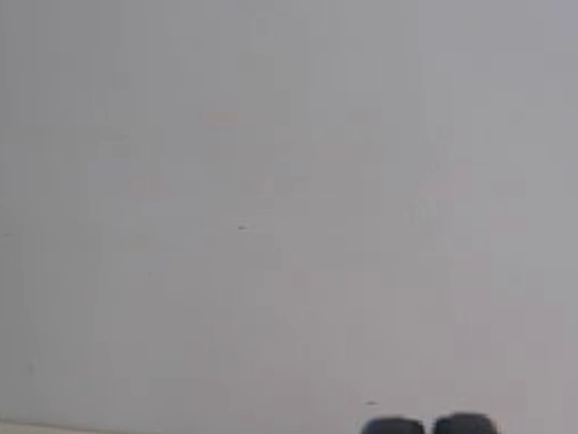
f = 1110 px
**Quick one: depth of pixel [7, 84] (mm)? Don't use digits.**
seven hundred seventy-six millimetres

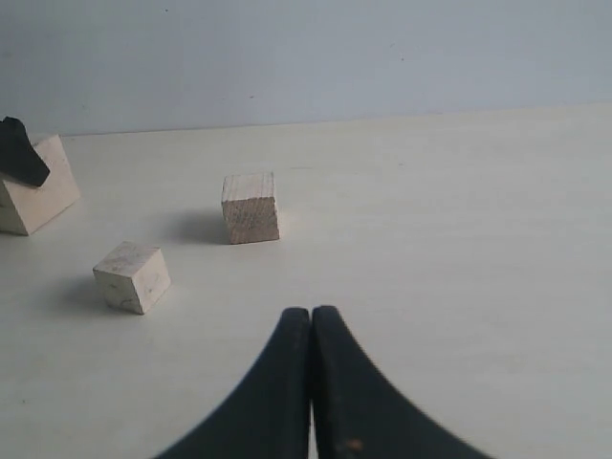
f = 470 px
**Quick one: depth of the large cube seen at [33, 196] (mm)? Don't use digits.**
four hundred ninety-eight millimetres

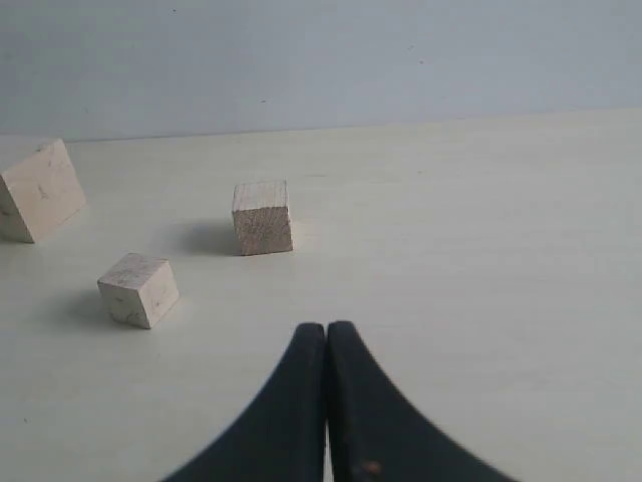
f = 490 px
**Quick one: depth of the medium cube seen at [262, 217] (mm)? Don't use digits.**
four hundred thirty-two millimetres

